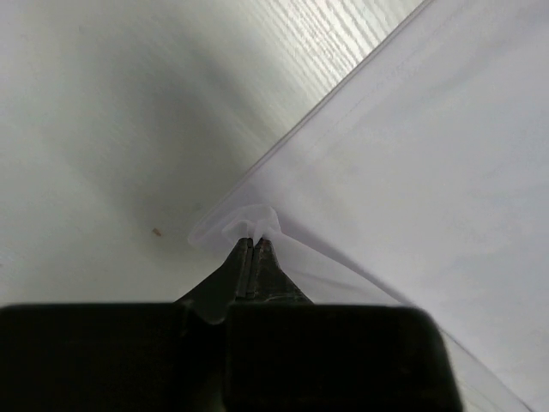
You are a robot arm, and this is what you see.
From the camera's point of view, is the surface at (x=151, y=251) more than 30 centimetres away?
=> nope
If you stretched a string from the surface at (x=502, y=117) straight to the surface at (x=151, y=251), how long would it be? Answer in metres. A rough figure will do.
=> That's roughly 0.21 metres.
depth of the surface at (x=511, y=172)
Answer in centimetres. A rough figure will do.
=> Roughly 19 centimetres.
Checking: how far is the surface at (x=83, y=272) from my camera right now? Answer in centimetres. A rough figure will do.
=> The depth is 21 centimetres.
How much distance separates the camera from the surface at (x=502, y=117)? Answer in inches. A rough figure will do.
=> Roughly 7 inches.
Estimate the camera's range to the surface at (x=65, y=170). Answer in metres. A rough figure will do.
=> Looks like 0.18 metres.
